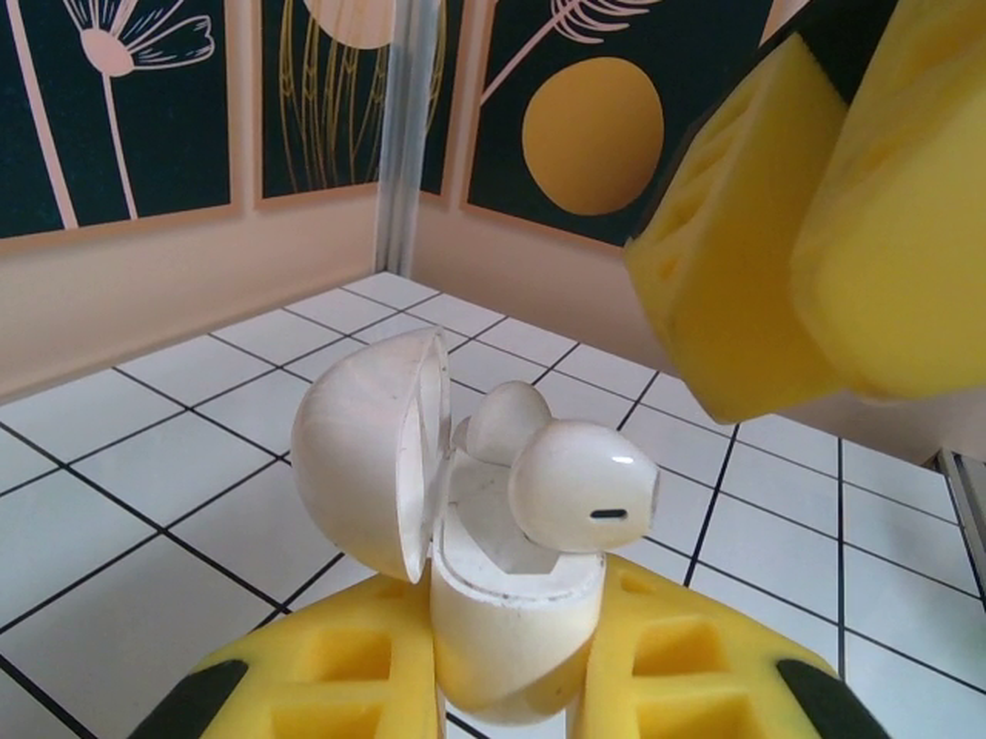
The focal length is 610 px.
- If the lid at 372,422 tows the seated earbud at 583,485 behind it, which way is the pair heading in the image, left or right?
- left
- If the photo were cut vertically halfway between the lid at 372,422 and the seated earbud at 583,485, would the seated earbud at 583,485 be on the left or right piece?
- right
